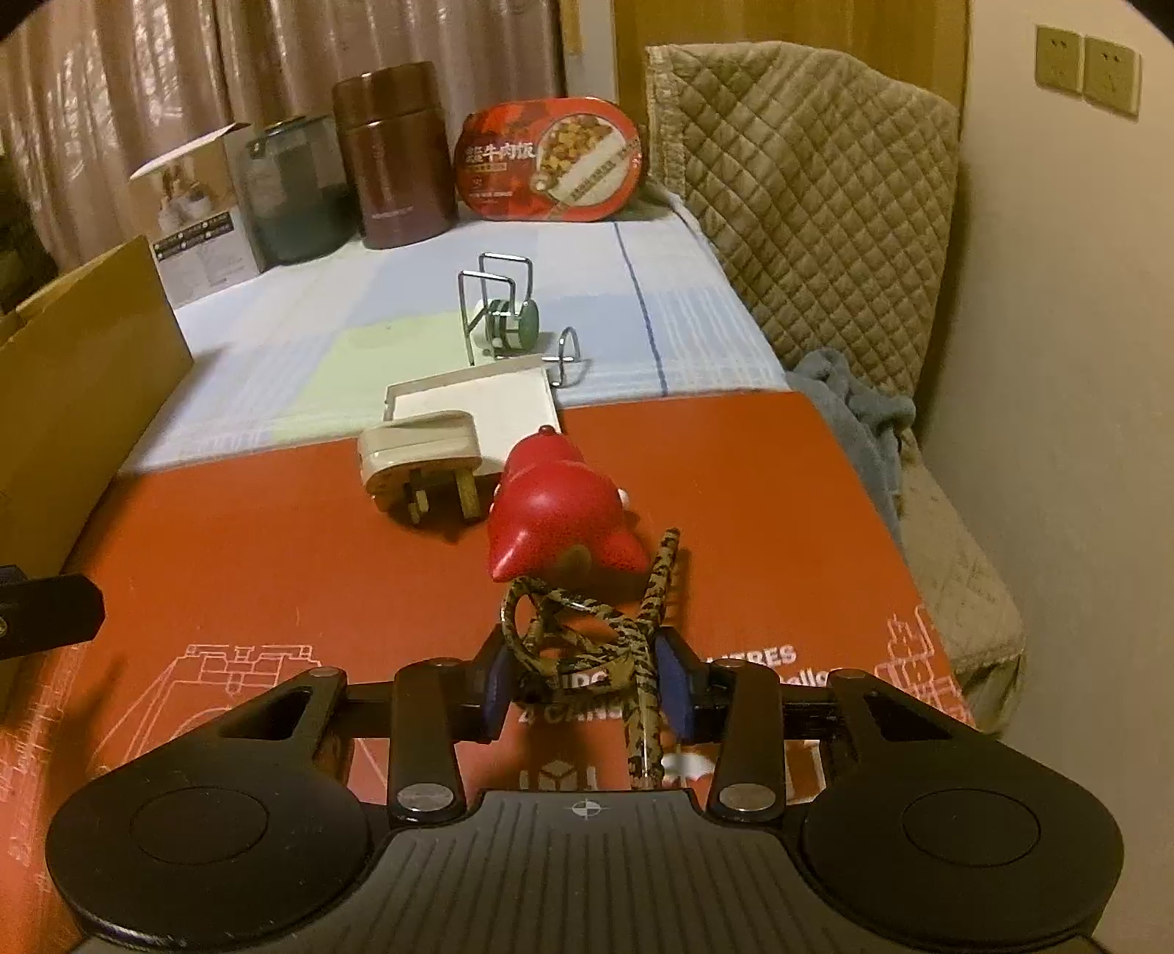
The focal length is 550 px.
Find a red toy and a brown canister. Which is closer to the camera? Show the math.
Red toy: pixel (552, 505), depth ≈ 17.6 cm
Brown canister: pixel (389, 114), depth ≈ 40.6 cm
Depths: 17.6 < 40.6
Closer to the camera: red toy
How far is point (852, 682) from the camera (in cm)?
8.2
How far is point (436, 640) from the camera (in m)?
0.19
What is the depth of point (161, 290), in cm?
32.1
